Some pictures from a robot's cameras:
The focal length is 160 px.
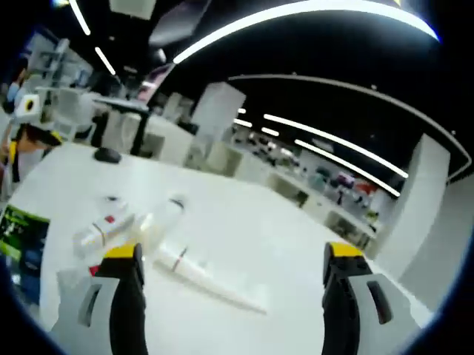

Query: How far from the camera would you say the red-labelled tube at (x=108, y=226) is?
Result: 6.3 inches
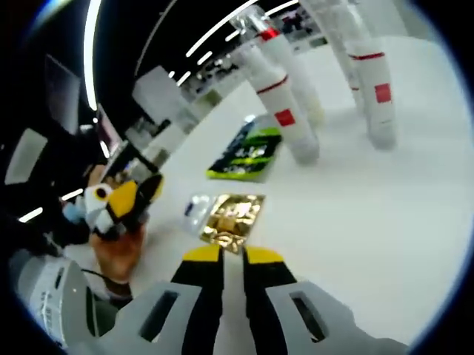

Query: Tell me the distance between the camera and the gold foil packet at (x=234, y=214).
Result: 6.5 inches
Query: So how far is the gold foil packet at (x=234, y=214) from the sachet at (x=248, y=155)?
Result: 3.5 inches
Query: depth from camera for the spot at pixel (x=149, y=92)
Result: 133.5 inches
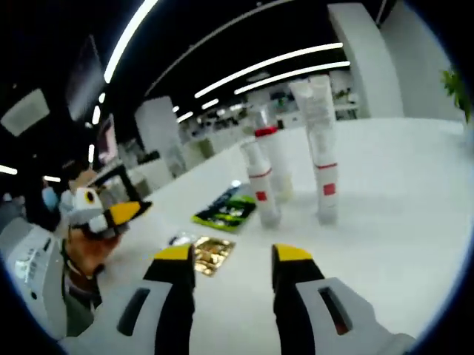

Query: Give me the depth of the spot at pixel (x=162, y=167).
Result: 82.8 inches
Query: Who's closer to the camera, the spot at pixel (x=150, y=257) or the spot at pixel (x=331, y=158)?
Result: The spot at pixel (x=331, y=158)
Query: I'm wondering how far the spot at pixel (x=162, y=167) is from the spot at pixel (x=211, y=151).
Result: 62.7 inches
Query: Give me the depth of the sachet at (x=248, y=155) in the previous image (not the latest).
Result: 8.5 inches
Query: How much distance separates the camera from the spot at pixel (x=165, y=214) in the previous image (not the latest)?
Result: 10.7 inches
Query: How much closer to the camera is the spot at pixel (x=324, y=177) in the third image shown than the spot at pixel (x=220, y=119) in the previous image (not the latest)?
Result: 12.1 inches
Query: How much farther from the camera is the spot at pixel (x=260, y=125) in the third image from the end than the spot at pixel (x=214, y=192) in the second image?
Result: 196.4 inches
